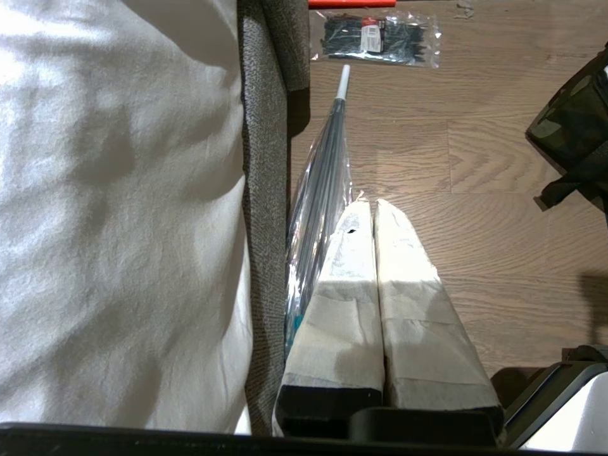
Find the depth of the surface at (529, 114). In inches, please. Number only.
24.3
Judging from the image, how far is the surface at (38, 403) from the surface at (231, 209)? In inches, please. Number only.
6.8
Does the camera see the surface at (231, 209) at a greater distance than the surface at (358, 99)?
No
